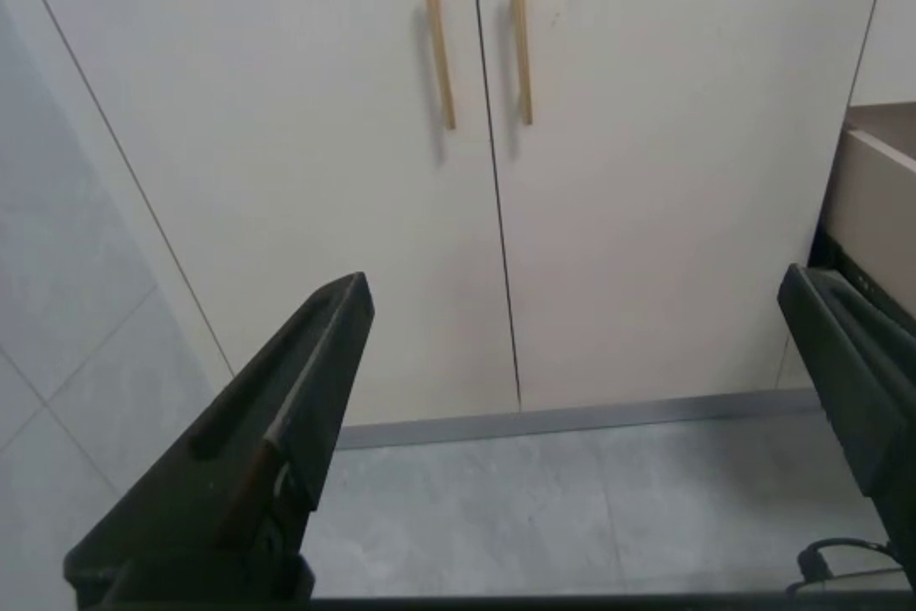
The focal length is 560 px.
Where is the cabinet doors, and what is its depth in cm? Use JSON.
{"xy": [480, 187], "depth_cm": 65.4}
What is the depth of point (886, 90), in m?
0.630
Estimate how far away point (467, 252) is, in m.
0.703
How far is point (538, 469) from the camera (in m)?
0.923
